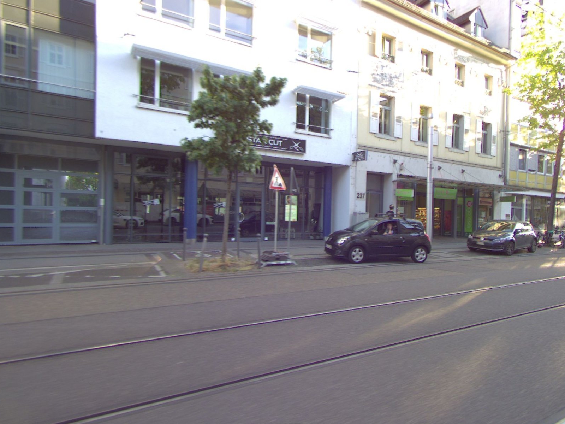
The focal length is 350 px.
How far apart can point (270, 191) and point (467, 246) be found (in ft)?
34.2

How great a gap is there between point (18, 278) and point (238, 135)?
6.15 metres

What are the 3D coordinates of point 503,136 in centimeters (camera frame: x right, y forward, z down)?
(1510, 2319, -495)

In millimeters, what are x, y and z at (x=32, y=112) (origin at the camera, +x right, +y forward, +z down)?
(-7814, 11254, -2996)

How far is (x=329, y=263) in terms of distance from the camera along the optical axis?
10338 mm

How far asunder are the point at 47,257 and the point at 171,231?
4853mm

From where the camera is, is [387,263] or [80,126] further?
[80,126]

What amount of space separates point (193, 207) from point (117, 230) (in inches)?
141

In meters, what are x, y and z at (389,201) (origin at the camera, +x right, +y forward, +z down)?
(5.64, 18.13, -0.51)

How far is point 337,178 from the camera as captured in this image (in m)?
17.6

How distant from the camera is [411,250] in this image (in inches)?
461

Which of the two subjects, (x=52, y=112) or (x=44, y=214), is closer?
(x=52, y=112)

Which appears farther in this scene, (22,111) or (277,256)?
(22,111)

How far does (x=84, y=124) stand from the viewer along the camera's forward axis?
39.0ft

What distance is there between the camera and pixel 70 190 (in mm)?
12815

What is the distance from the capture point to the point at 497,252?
1437 cm

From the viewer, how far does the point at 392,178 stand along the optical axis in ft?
59.5

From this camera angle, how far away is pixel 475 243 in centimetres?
1528

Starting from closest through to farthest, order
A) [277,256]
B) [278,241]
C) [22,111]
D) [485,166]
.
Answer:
[277,256], [22,111], [278,241], [485,166]

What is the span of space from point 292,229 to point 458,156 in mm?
11840

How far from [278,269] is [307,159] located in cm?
803

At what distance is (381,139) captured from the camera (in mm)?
17806

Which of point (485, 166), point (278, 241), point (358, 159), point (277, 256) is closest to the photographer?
point (277, 256)
